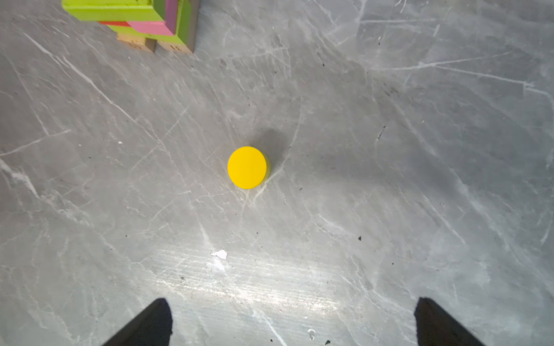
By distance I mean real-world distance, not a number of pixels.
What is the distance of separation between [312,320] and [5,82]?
0.337m

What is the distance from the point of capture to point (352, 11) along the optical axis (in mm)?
210

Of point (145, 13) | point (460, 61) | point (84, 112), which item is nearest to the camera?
point (145, 13)

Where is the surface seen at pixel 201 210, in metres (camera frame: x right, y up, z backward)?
(-0.066, -0.031, -0.223)

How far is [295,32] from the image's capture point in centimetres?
21.4

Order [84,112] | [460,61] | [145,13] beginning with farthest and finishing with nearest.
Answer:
1. [84,112]
2. [460,61]
3. [145,13]

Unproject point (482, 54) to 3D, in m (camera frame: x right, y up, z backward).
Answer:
(0.177, 0.096, -0.201)

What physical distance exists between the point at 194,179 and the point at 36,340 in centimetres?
19.7

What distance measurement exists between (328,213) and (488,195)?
139 millimetres

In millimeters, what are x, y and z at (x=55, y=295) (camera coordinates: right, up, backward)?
(-197, -102, -235)

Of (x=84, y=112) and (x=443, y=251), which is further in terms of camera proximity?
(x=84, y=112)

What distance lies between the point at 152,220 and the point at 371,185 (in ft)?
0.633

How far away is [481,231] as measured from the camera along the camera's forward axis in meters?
0.204

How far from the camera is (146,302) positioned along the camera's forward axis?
228mm

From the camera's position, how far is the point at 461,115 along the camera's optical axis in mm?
203

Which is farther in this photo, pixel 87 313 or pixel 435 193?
pixel 87 313

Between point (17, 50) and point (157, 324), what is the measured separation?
282 millimetres

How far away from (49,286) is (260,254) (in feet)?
0.626

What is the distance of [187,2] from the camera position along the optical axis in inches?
7.82

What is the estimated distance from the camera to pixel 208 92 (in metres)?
0.221

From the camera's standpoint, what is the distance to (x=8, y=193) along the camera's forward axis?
23.8 cm

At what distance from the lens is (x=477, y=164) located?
0.666 ft

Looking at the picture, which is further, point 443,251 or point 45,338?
point 45,338
